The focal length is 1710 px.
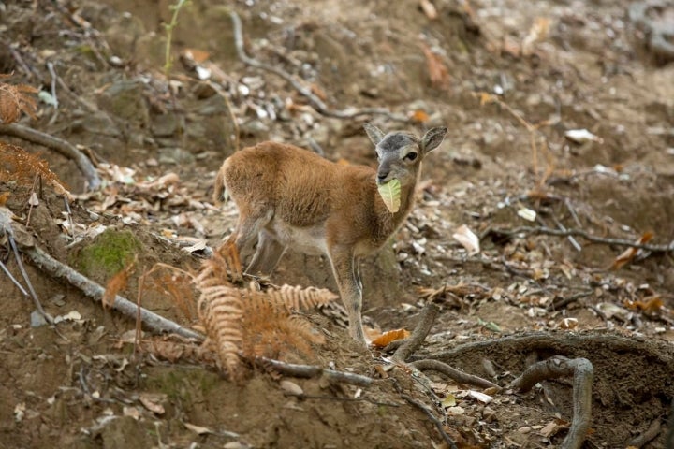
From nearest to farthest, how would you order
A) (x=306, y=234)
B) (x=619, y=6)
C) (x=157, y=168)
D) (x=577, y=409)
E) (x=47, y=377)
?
(x=47, y=377) → (x=577, y=409) → (x=306, y=234) → (x=157, y=168) → (x=619, y=6)

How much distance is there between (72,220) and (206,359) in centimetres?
284

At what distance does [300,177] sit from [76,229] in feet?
16.8

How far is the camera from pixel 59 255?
13.4 meters

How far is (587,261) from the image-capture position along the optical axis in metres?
25.9

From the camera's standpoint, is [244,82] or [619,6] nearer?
[244,82]

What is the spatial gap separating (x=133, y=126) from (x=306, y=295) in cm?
1254

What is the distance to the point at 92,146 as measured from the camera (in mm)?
23391

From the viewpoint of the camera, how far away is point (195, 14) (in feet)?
94.9

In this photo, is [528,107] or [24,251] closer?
[24,251]

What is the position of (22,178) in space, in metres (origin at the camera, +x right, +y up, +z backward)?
(-2.64, 0.39, -14.32)

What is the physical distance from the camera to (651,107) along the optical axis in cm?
3584

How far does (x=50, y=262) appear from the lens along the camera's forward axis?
42.4 ft

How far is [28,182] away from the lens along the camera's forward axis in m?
14.5

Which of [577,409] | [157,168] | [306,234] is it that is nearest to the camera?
[577,409]

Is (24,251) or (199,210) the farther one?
(199,210)

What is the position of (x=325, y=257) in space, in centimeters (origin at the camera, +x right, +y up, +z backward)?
(-15, -42, -2158)

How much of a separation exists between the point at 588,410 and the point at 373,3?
21.2m

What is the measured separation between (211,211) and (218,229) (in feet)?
3.06

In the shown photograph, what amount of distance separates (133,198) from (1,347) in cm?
996

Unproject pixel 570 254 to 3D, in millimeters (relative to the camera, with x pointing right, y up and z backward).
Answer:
(3526, -459, -25750)

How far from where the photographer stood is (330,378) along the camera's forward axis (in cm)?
1284

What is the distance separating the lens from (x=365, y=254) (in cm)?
1942
